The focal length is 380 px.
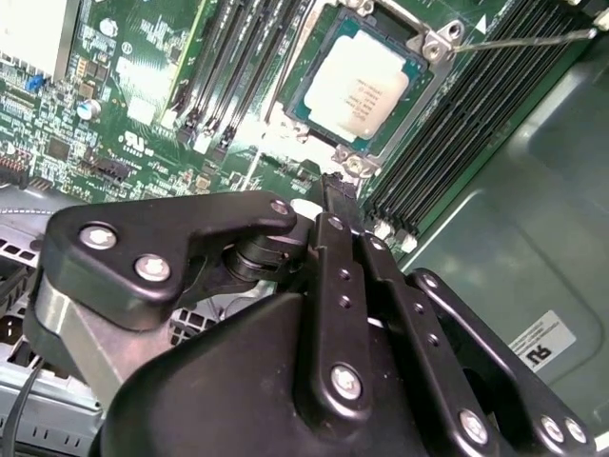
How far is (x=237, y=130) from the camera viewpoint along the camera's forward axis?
0.687ft

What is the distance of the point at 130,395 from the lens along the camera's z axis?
0.180 ft

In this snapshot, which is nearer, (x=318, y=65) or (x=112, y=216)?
(x=112, y=216)

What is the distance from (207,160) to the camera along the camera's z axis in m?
0.221

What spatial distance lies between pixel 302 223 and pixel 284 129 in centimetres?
9.3

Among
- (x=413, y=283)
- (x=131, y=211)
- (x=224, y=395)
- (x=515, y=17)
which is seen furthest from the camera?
(x=515, y=17)

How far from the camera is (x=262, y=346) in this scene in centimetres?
7.3

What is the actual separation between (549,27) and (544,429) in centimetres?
18.3

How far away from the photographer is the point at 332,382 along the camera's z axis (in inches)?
2.51

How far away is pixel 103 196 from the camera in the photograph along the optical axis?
0.234 metres

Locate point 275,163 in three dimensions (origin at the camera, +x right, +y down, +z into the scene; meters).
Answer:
(-0.016, -0.036, 0.222)

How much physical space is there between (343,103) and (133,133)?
11.9 cm

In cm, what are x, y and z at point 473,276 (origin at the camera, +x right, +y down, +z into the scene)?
(8.9, 2.7, 19.5)

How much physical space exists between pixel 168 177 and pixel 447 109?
16.4 cm

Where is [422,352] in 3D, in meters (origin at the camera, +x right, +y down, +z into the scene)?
(0.026, 0.028, 0.082)

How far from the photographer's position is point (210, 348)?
0.067 m

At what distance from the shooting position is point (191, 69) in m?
0.183

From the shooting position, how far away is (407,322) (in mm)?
91

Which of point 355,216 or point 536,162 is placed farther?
point 536,162

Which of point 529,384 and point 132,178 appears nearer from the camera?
point 529,384

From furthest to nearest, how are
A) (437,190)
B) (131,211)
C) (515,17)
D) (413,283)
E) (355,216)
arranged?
(437,190) > (515,17) > (355,216) > (413,283) > (131,211)

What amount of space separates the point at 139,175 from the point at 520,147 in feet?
0.721

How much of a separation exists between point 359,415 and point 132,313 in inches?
1.73
